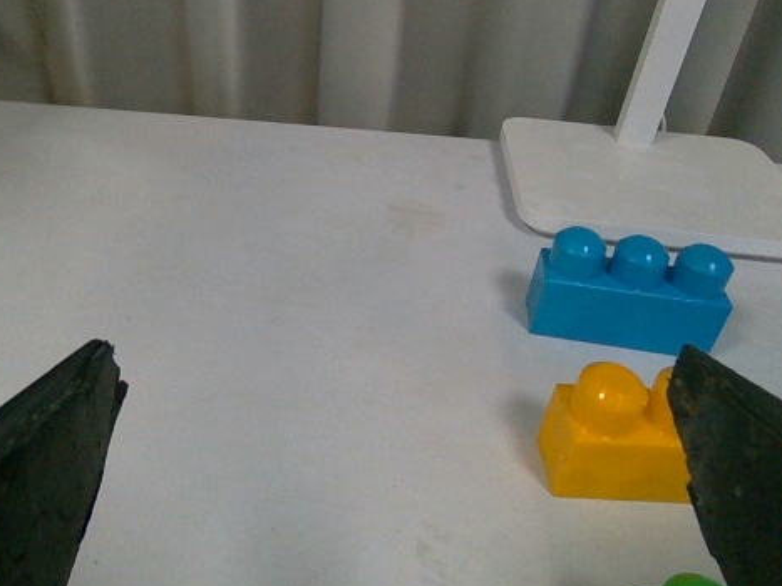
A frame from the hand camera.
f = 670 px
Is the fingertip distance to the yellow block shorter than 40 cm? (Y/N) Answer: Y
